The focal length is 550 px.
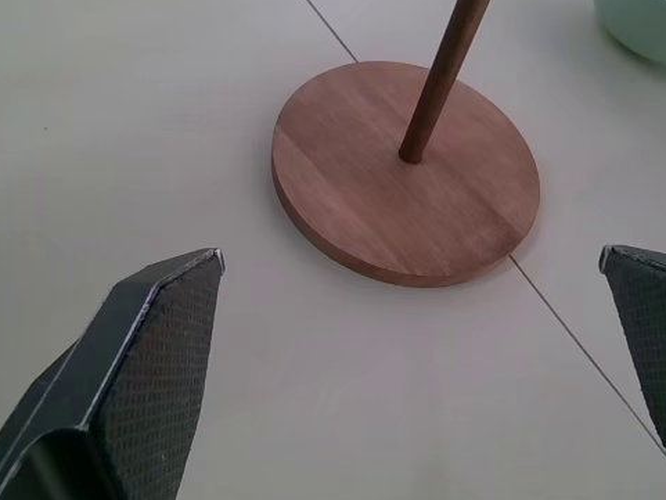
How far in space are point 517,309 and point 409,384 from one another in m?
0.07

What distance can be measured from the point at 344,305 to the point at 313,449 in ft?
0.22

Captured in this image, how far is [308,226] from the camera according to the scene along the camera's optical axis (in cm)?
26.2

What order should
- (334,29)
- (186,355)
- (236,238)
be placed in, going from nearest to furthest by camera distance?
(186,355), (236,238), (334,29)

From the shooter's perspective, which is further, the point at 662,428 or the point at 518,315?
the point at 518,315

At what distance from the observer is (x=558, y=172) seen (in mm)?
331

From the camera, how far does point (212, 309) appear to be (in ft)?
0.32

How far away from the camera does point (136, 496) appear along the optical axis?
0.07 meters

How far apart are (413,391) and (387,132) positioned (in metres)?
0.14

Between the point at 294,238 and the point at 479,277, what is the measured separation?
0.316ft

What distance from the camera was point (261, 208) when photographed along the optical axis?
276 millimetres

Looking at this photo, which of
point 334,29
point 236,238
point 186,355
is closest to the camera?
point 186,355

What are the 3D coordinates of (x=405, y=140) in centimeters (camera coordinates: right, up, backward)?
(3.8, 5.8, -28.8)

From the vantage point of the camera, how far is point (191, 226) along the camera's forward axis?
0.860ft

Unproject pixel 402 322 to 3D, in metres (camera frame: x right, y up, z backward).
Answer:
(0.032, -0.034, -0.258)

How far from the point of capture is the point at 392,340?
252 mm

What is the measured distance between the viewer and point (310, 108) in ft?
1.00

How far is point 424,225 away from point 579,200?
112 millimetres

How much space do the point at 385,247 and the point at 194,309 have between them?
0.18 meters

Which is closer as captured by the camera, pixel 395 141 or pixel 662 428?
pixel 662 428

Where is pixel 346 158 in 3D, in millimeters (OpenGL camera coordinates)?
(7, 48, -289)

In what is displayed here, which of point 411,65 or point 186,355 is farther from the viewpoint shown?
point 411,65

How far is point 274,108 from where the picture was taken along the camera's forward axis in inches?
12.39
